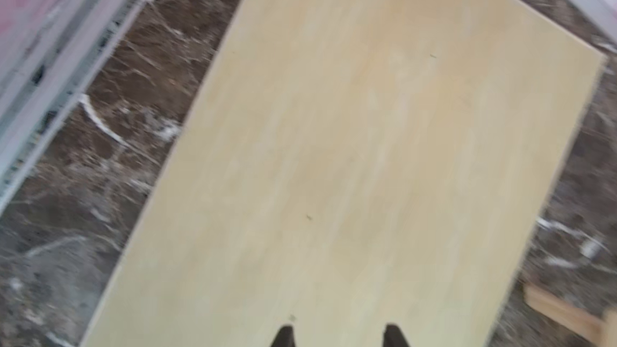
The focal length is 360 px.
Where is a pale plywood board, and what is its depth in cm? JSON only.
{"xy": [359, 174], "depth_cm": 29.0}
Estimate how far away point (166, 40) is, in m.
0.27
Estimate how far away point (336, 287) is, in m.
0.29
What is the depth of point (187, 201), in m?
0.27
